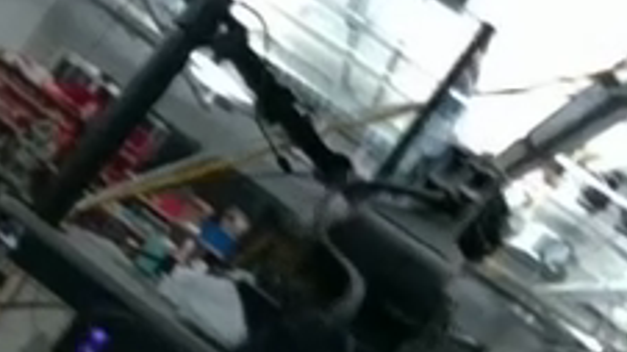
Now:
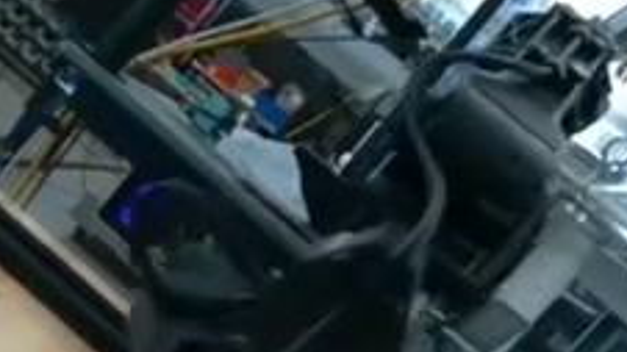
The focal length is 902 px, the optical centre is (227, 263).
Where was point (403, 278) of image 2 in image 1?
moved
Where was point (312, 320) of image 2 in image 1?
moved
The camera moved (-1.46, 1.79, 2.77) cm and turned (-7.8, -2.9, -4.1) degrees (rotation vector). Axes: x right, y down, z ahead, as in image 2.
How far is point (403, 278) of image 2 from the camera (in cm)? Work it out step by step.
Same point in image 1: it moved, so can't triangulate
Depth ~ 35.0 cm
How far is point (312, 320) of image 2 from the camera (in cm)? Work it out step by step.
Same point in image 1: it moved, so can't triangulate
Depth ~ 36.3 cm
